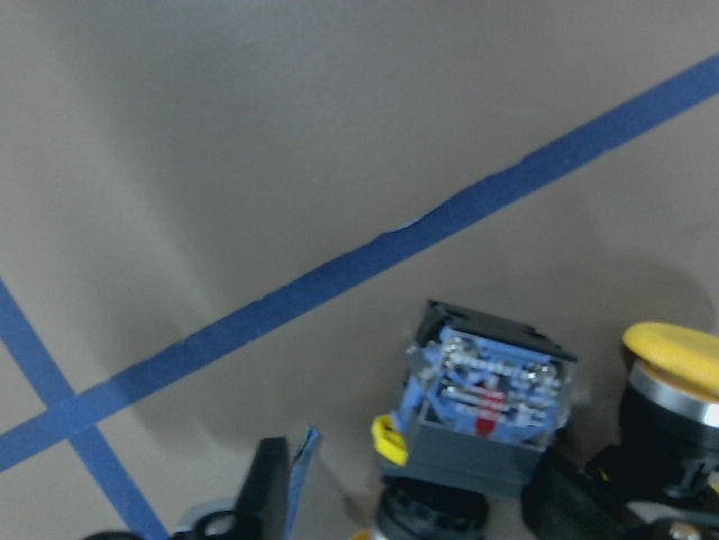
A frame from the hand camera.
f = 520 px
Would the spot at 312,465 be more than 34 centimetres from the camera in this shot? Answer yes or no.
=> No
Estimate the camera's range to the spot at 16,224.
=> Approximately 14.9 centimetres
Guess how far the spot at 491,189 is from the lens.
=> Approximately 15.1 centimetres
